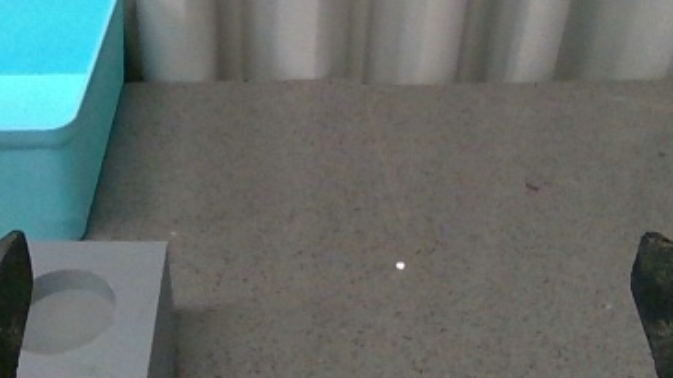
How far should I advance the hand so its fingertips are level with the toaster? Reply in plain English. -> I can't tell, because I don't see any toaster.
